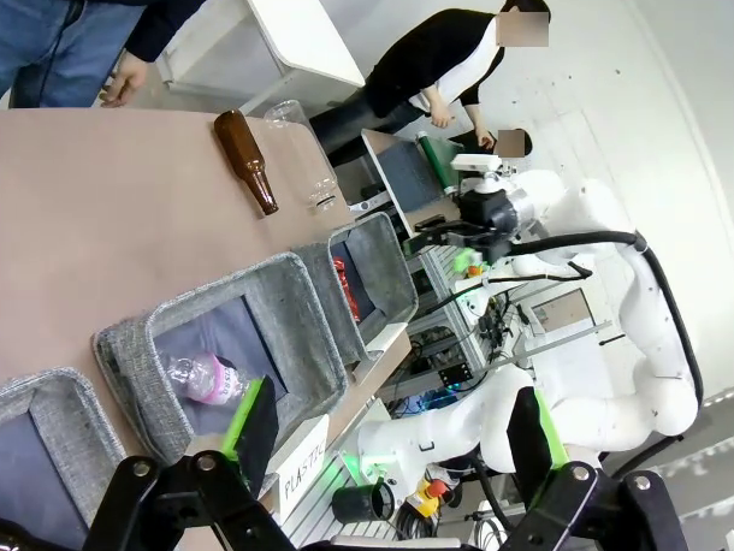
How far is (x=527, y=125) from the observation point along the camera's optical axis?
3.417 metres

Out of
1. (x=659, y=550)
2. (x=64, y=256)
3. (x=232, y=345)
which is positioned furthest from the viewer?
(x=232, y=345)

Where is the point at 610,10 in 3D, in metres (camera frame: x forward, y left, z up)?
(2.849, -2.078, 2.344)

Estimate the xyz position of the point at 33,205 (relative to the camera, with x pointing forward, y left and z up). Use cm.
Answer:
(41.1, 40.3, 9.2)

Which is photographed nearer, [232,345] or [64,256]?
[64,256]

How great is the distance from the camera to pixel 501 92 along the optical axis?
3428mm

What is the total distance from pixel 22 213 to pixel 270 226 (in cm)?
45.0

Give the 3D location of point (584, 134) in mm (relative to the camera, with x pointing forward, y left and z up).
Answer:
(3225, -1816, 1217)

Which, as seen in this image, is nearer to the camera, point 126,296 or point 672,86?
point 126,296

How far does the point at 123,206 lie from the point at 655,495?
0.625m

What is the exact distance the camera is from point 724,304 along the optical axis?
2.917 m

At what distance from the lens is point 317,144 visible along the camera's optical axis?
1.087 meters

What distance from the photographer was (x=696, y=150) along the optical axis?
2.812 meters

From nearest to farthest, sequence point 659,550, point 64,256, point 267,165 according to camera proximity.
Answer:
point 659,550
point 64,256
point 267,165

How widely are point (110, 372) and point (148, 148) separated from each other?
1.218 feet

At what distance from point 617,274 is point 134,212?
11.765ft

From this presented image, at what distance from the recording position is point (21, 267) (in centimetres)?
37.1

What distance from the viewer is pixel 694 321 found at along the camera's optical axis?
3070 mm

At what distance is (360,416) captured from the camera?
967 mm

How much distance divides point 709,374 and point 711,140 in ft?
6.975

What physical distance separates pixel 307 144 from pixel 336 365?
615mm

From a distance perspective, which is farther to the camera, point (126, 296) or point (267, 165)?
point (267, 165)

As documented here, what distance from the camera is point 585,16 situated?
9.708 ft
